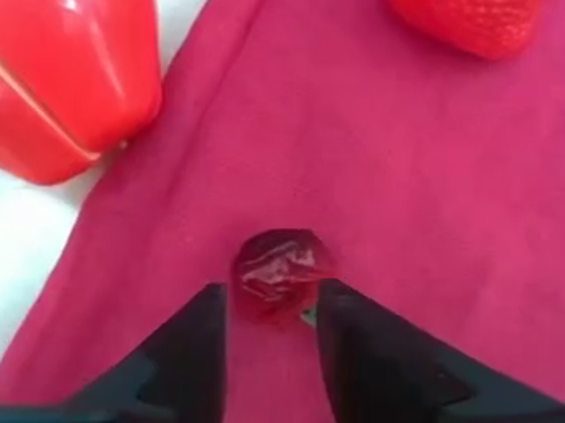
Question: From the small glossy red berry seen at (282, 267), how far is pixel (340, 417)? [cm] Roughly is fine. Use a full sentence.
Answer: The small glossy red berry seen at (282, 267) and pixel (340, 417) are 4cm apart.

Question: Which has the larger depth value, pixel (340, 417) or the small glossy red berry seen at (282, 267)? Use a full sentence.
Answer: Of pixel (340, 417) and the small glossy red berry seen at (282, 267), the one sitting further away is the small glossy red berry seen at (282, 267).

Question: What's the z-distance of pixel (548, 44) from the camera? [cm] Roughly is fine. Use a full sentence.
Answer: Pixel (548, 44) is at a depth of 15cm.

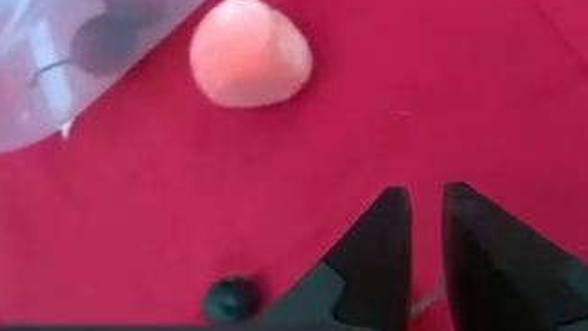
Question: From the tiny dark berry seen at (230, 302), how far is pixel (392, 99)? [cm] Roughly is fine. Use a full sentence.
Answer: The tiny dark berry seen at (230, 302) and pixel (392, 99) are 7cm apart.

Question: Which has the larger depth value, the tiny dark berry seen at (230, 302) or pixel (567, 186)? Use a full sentence.
Answer: Of the tiny dark berry seen at (230, 302) and pixel (567, 186), the one sitting further away is the tiny dark berry seen at (230, 302).

Question: What's the z-distance of pixel (381, 2) from the camera? [cm] Roughly is fine. Use a full sentence.
Answer: Pixel (381, 2) is at a depth of 16cm.

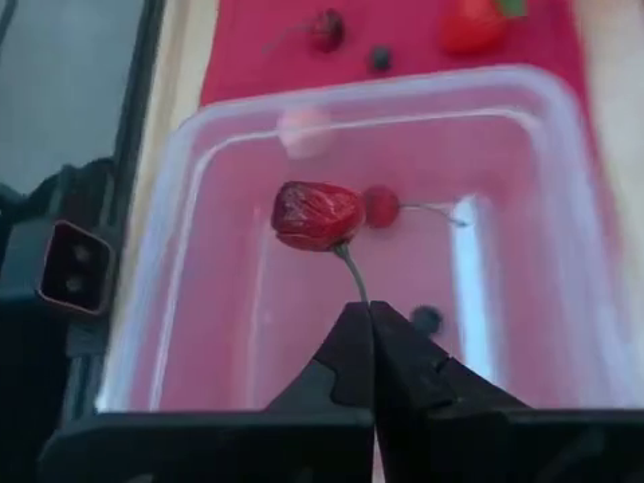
Question: From the red cherry seen at (383, 205), how far is the small dark berry seen at (428, 319)? [cm] Roughly is fine. Use a full sentence.
Answer: The red cherry seen at (383, 205) and the small dark berry seen at (428, 319) are 6cm apart.

Question: Which has the larger depth value, pixel (522, 70) or the wrinkled dark red fruit seen at (317, 213)? Use a full sentence.
Answer: Of pixel (522, 70) and the wrinkled dark red fruit seen at (317, 213), the one sitting further away is pixel (522, 70).

Question: What's the z-distance of the small dark berry seen at (428, 319) from the camera? [cm] Roughly is fine. Use a full sentence.
Answer: The small dark berry seen at (428, 319) is at a depth of 20cm.

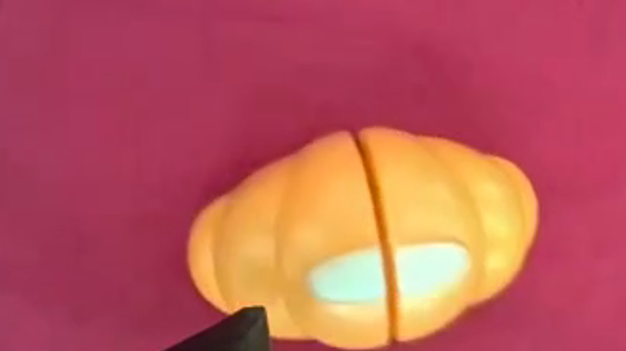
Question: From the orange oval toy seen at (365, 237), how far is pixel (166, 182)? [cm] Roughly is fine. Use a full sentence.
Answer: The orange oval toy seen at (365, 237) and pixel (166, 182) are 5cm apart.

Question: Which has the larger depth value, pixel (598, 254) or pixel (449, 199)? Use a full sentence.
Answer: Of pixel (598, 254) and pixel (449, 199), the one sitting further away is pixel (598, 254).

Question: What's the z-distance of the orange oval toy seen at (365, 237) from the camera? [cm] Roughly is fine. Use a full sentence.
Answer: The orange oval toy seen at (365, 237) is at a depth of 11cm.

